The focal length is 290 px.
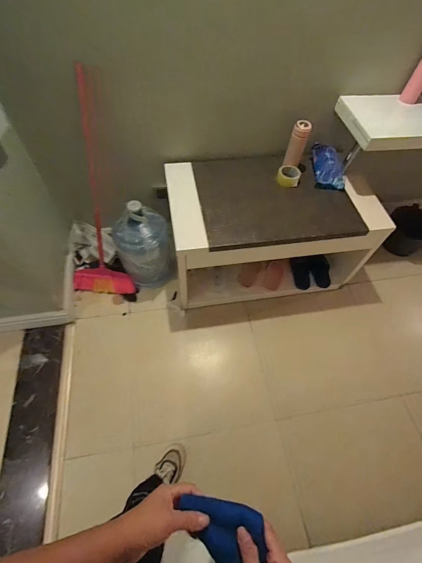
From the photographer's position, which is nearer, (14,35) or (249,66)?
(14,35)

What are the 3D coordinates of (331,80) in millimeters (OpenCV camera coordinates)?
(515, -854, 1218)

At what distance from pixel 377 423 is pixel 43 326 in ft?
4.881

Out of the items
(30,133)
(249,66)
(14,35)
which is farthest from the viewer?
(249,66)

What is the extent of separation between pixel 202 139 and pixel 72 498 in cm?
163.2

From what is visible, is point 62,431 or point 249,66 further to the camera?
point 249,66

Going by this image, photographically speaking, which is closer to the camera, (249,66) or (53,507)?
(53,507)

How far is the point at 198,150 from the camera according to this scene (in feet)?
4.942

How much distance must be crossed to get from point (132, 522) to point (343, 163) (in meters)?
1.378

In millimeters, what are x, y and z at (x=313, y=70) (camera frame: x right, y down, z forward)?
(444, -910, 1236)

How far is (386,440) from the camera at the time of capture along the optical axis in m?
1.131

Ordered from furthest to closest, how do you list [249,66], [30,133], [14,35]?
[249,66] > [30,133] > [14,35]

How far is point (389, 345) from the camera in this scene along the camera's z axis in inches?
56.35

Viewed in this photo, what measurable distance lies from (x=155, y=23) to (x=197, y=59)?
21.1 cm

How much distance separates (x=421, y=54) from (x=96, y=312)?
5.452 feet

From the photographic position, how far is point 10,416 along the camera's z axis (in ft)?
3.699

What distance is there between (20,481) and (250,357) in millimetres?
971

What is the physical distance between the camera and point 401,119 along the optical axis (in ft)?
3.850

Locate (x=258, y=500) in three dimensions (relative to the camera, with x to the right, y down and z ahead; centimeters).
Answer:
(17.6, 81.2, 106.2)

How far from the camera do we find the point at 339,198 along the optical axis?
119.4 centimetres

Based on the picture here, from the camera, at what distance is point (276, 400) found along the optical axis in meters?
1.215

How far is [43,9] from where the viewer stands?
38.49 inches

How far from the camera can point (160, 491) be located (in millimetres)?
387
